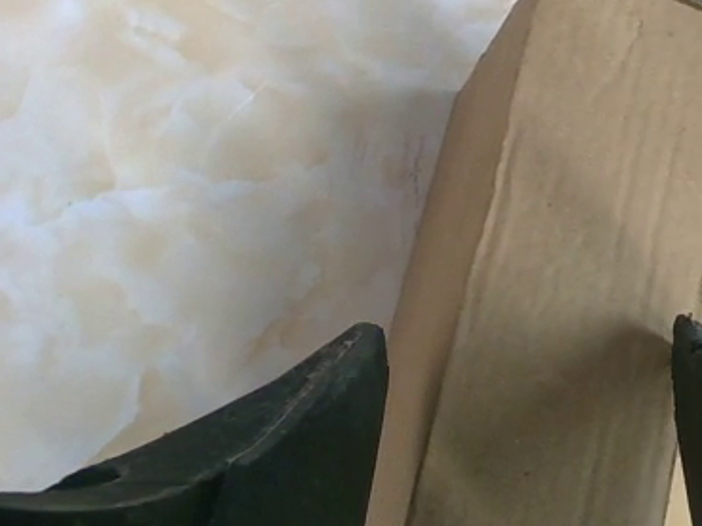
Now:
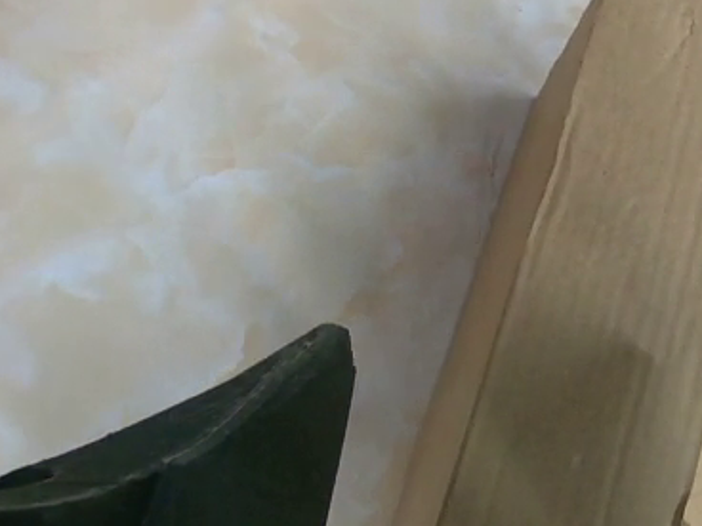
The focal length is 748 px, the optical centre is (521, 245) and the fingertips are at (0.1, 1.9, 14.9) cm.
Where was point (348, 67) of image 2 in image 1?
[243, 64]
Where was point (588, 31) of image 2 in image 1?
[523, 31]
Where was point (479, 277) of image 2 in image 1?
[409, 300]
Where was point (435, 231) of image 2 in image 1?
[357, 247]
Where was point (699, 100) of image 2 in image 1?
[651, 113]
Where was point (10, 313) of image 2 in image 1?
out of view
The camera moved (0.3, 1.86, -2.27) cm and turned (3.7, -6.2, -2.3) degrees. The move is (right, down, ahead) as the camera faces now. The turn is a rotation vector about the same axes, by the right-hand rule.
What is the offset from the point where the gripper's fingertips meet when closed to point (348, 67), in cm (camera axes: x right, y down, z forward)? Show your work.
Match in image 1: (243, 64)
Lens distortion: small
Corrected for the turn = (243, 64) rotated by (-3.7, 6.2, 2.3) degrees = (341, 111)
Disparity in y = 111 − 67 = 44 px
Pixels from centre = 111 − 245 = -134 px
Depth = (focal length × move down − pixels from centre × move ahead) / disparity = (748 × 1.86 − (-134) × (-2.27)) / 44 = (1391.28 − 304.18) / 44 = 1087.1 / 44 = 24.7 cm
Right of the camera = (x − centre x) × depth / focal length = (348 − 521) × 24.7 / 748 = -5.7 cm
Down from the camera = (y − centre y) × depth / focal length = (67 − 245) × 24.7 / 748 = -5.9 cm
Offset = (right, down, depth) − fingertips = (-5.7, -5.9, 24.7) − (0.1, 1.9, 14.9) = (-5.8, -7.8, 9.8) cm
Would closing now pinch that exact spot? no
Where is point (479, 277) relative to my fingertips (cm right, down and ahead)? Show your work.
Match in image 1: (409, 300)
Lens distortion: small
Corrected for the turn = (409, 300) rotated by (-3.7, 6.2, 2.3) degrees = (487, 345)
Disparity in y = 345 − 277 = 68 px
Pixels from centre = 345 − 245 = 100 px
Depth = (focal length × move down − pixels from centre × move ahead) / disparity = (748 × 1.86 − 100 × (-2.27)) / 68 = (1391.28 − (-227)) / 68 = 1618.28 / 68 = 23.8 cm
Right of the camera = (x − centre x) × depth / focal length = (479 − 521) × 23.8 / 748 = -1.3 cm
Down from the camera = (y − centre y) × depth / focal length = (277 − 245) × 23.8 / 748 = 1.0 cm
Offset = (right, down, depth) − fingertips = (-1.3, 1.0, 23.8) − (0.1, 1.9, 14.9) = (-1.4, -0.9, 8.9) cm
Would closing now pinch that exact spot? no
